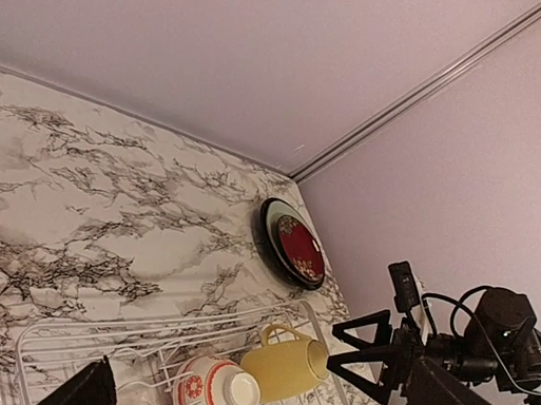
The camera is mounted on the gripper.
estimated 3D distance, point (171, 306) to point (458, 18) (centimetres): 82.9
distance camera to point (458, 18) (centimetres): 67.0
point (171, 306) observed depth (centimetres): 45.2
point (201, 78) rearward offset from point (20, 226) (centimetres): 28.1
